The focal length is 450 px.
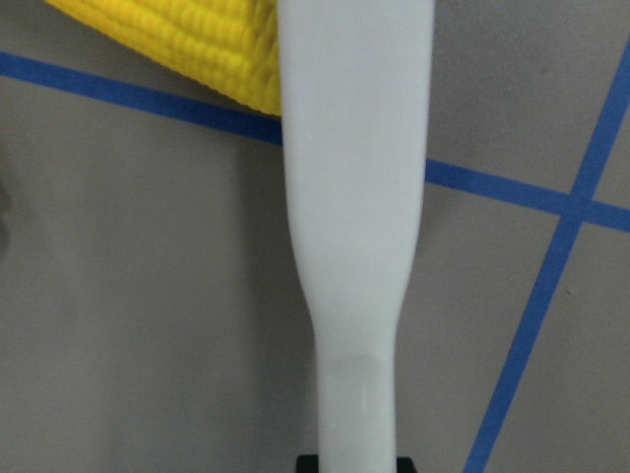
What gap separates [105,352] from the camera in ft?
0.74

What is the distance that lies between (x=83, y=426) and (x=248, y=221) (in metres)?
0.14

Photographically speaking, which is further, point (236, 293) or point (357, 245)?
point (236, 293)

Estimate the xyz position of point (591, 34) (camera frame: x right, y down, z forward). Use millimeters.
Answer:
(112, -81, 184)

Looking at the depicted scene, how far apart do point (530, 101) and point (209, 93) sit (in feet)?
0.45

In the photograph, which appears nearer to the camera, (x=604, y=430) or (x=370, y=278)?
(x=370, y=278)

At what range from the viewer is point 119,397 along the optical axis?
0.23 m

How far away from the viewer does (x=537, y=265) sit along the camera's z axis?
0.678 feet

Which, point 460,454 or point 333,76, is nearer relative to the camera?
point 333,76

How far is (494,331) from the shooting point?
0.21 meters

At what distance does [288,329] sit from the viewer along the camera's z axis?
219 mm

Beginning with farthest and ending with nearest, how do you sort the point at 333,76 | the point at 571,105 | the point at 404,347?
the point at 404,347
the point at 571,105
the point at 333,76

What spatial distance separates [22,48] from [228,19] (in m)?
0.12

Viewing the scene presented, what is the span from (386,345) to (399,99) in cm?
6.5

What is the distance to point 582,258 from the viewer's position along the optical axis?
0.672 feet

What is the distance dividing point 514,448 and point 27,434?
253 millimetres

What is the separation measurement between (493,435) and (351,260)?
16.4 centimetres

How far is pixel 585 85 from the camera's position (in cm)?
18.8

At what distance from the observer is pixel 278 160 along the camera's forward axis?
0.20 meters

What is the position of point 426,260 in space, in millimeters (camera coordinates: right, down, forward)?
(51, 12, 208)

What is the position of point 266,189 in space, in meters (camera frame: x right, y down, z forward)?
(-0.022, -0.020, 0.204)

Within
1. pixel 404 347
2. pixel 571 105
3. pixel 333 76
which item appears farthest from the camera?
pixel 404 347

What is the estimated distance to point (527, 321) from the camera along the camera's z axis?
0.21 m
